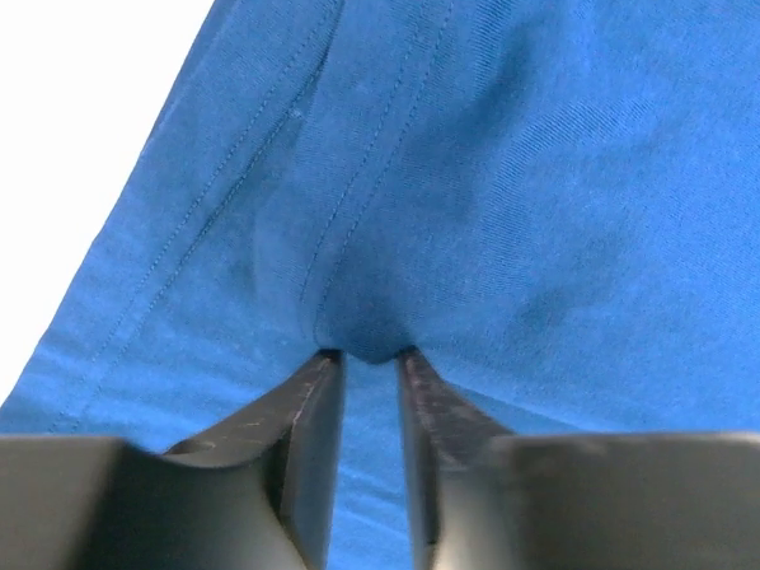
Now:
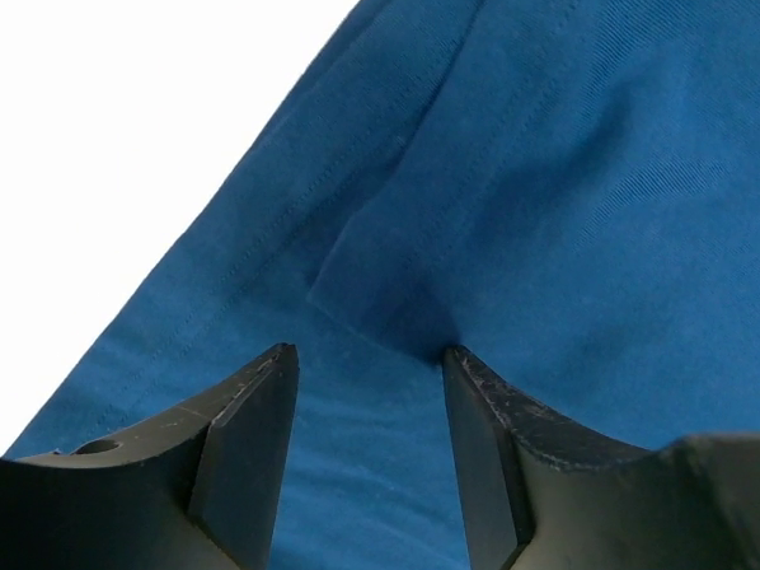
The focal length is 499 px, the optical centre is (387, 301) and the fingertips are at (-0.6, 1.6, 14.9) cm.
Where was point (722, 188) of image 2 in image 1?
[647, 129]
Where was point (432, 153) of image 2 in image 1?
[331, 125]
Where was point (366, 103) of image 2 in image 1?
[254, 78]
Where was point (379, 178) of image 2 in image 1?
[283, 156]
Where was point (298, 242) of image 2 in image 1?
[213, 231]
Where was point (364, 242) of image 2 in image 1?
[273, 239]
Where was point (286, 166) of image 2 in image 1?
[187, 152]
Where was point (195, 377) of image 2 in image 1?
[137, 378]
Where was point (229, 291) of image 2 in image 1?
[153, 288]
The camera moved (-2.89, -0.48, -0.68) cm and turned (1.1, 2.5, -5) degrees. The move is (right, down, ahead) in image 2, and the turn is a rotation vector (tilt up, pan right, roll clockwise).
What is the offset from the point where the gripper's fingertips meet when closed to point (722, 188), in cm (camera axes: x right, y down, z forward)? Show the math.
Match in image 1: (647, 129)
Lens distortion: small
Corrected for the turn = (647, 129) rotated by (-1.1, -2.5, 5) degrees = (632, 165)
Shift in x = 632 - 722 = -90 px
Pixels from centre = 632 - 387 = 245 px
Depth = (focal length · move right - pixels from centre · move ahead) / shift = (499 · (-2.89) - 245 · (-0.68)) / (-90) = (-1442.11 - (-166.6)) / (-90) = -1275.51 / (-90) = 14.2 cm
Right of the camera = (x - centre x) · depth / focal length = (722 - 387) · 14.2 / 499 = 9.5 cm
Down from the camera = (y - centre y) · depth / focal length = (188 - 301) · 14.2 / 499 = -3.2 cm
From the fingertips = (right, down, depth) - fingertips = (9.5, -3.2, 14.2) - (-0.6, 1.6, 14.9) = (10.1, -4.8, -0.7) cm
Would the fingertips close on that exact spot? no
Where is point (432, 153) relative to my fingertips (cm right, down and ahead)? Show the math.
Match in image 1: (331, 125)
Lens distortion: small
Corrected for the turn = (331, 125) rotated by (-1.1, -2.5, 5) degrees = (324, 130)
Shift in x = 324 - 432 = -108 px
Pixels from centre = 324 - 387 = -63 px
Depth = (focal length · move right - pixels from centre · move ahead) / shift = (499 · (-2.89) - (-63) · (-0.68)) / (-108) = (-1442.11 - 42.84) / (-108) = -1484.95 / (-108) = 13.7 cm
Right of the camera = (x - centre x) · depth / focal length = (432 - 387) · 13.7 / 499 = 1.2 cm
Down from the camera = (y - centre y) · depth / focal length = (153 - 301) · 13.7 / 499 = -4.1 cm
From the fingertips = (right, down, depth) - fingertips = (1.2, -4.1, 13.7) - (-0.6, 1.6, 14.9) = (1.8, -5.7, -1.2) cm
Would the fingertips close on that exact spot? no
